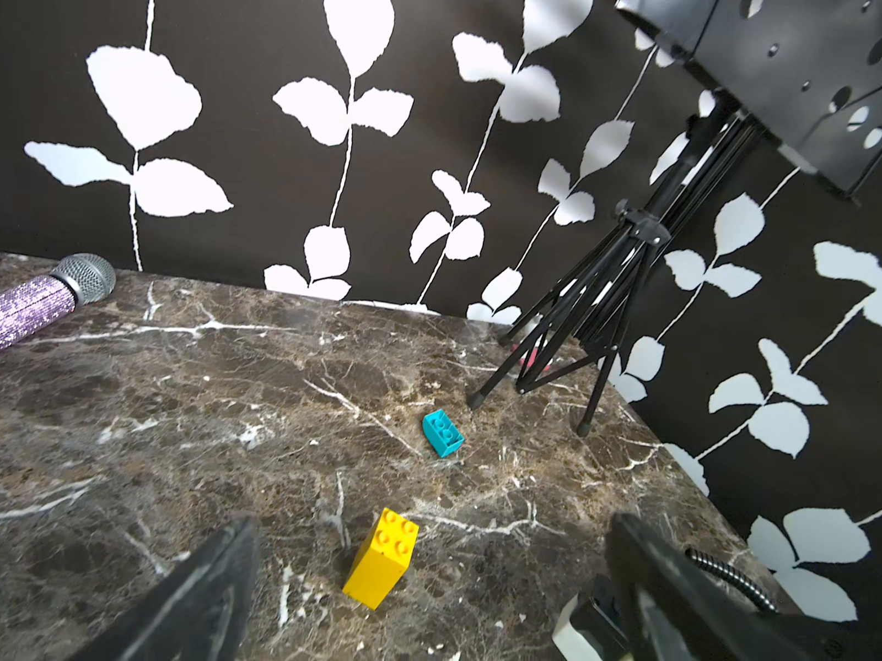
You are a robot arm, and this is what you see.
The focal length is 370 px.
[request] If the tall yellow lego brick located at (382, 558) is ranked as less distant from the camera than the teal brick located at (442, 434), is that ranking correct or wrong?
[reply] correct
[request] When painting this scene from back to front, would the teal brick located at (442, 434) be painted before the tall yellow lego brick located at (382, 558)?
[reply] yes
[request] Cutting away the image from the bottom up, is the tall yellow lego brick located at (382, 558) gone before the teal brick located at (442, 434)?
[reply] yes
